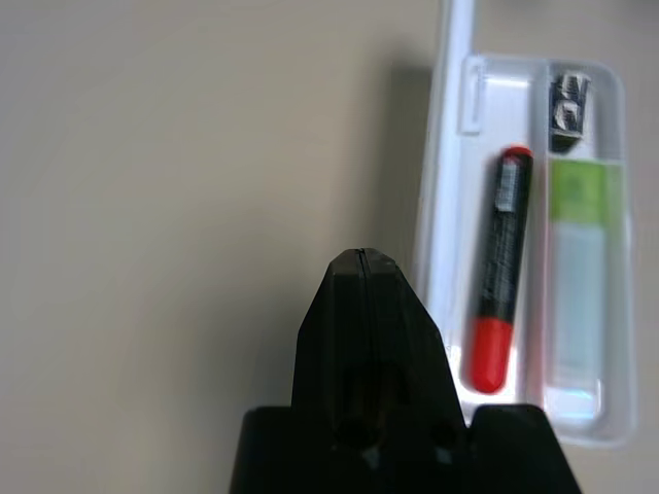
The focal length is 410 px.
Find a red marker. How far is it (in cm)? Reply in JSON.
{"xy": [495, 316], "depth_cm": 18.4}
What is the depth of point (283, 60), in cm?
25.1
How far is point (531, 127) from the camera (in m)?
0.227
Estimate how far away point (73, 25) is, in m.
0.266
